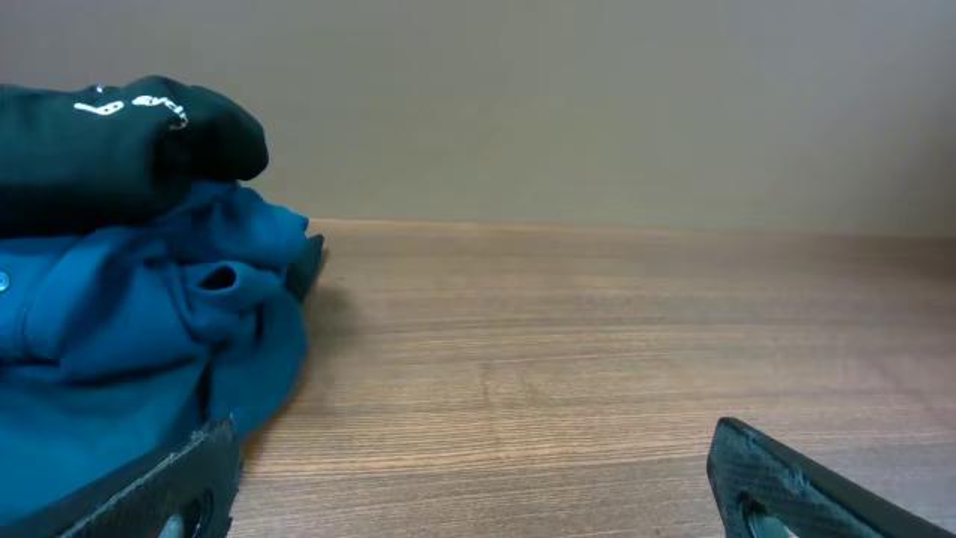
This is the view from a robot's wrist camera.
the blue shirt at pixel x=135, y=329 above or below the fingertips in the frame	above
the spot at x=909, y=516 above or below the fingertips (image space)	below
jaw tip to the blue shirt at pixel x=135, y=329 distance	0.229 m
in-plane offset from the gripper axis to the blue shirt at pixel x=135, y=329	left by 0.174 m, down by 0.062 m
